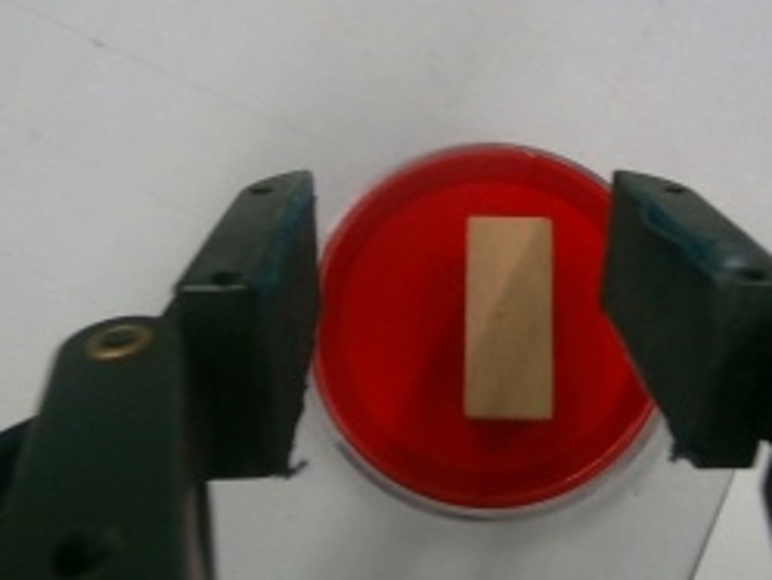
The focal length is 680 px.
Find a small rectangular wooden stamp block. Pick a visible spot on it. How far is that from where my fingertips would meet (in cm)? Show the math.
Where the fingertips would meet: pixel (458, 241), depth ≈ 10.8 cm
Small rectangular wooden stamp block: pixel (510, 317), depth ≈ 11.6 cm
Forward = object depth - fingertip depth = 11.6 - 10.8 = 0.8 cm
Right of the fingertips ≈ 0.9 cm
Down from the fingertips ≈ 1.3 cm
Total distance = √(forward² + right² + down²) = √(0.8² + 0.9² + 1.3²) = 1.8 cm
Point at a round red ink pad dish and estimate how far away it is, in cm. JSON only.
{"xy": [392, 345], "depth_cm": 14.1}
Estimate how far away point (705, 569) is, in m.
0.14
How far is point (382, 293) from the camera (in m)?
0.14
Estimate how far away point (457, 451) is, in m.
0.13
